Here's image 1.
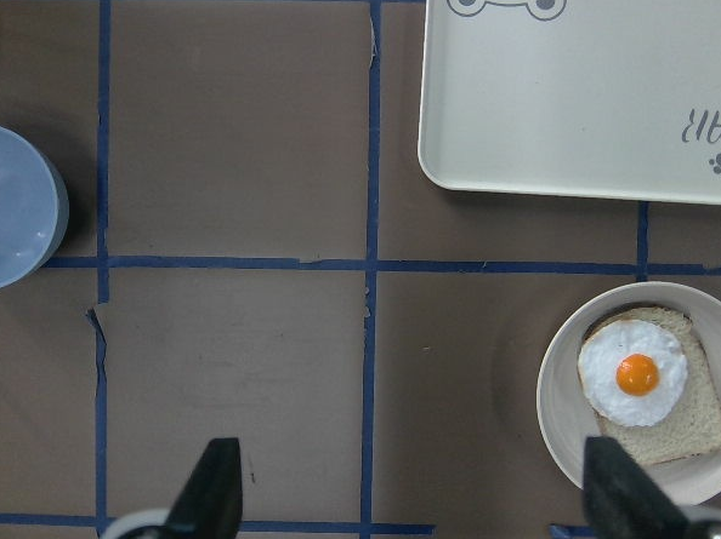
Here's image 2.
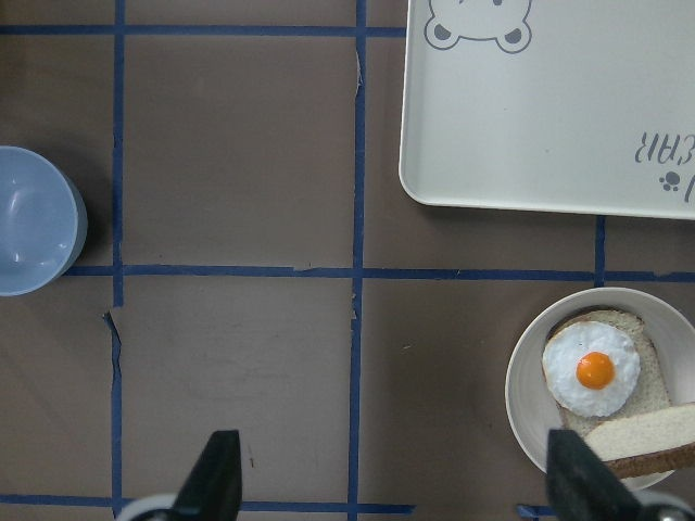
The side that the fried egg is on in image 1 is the right.
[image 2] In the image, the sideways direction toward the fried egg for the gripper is right.
